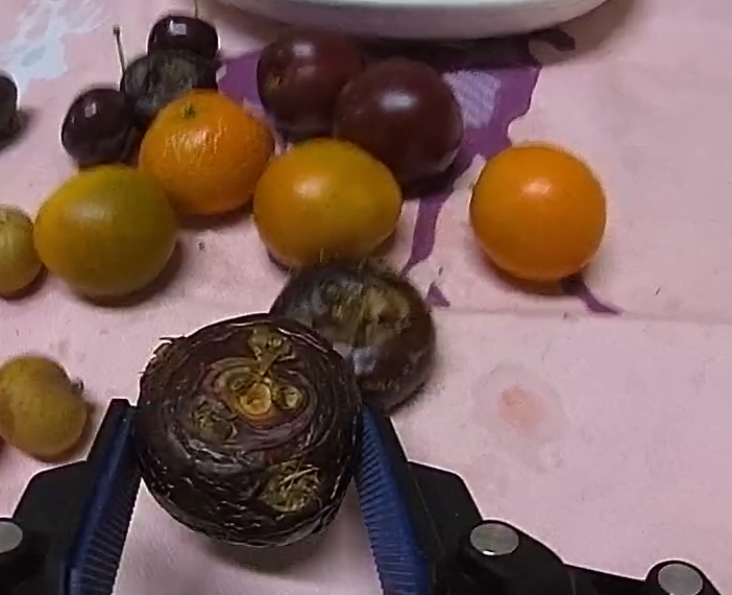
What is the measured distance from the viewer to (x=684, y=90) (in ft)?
0.779

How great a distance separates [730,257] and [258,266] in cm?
15.1

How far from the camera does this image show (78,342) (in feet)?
0.562

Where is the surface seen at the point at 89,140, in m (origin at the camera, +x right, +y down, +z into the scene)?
(-0.097, -0.056, 0.208)

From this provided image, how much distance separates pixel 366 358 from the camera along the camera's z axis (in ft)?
0.487

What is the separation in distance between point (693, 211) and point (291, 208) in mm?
135

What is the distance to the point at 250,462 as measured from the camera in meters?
0.103

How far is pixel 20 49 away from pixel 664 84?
12.24 inches

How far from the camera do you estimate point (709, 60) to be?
25.0cm

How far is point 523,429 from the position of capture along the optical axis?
0.504 feet

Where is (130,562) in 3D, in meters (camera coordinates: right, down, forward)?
(-0.052, 0.062, 0.133)

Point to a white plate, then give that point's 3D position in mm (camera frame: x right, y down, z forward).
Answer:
(403, 3), at (16, -105, 215)

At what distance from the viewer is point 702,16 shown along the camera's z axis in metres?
0.273

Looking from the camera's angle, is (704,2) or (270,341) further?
(704,2)

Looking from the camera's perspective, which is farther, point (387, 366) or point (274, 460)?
point (387, 366)

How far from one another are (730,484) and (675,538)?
22mm

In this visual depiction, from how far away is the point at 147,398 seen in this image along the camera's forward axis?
111 millimetres

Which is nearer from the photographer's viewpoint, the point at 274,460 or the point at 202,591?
the point at 274,460

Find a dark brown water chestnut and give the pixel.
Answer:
(247, 432)
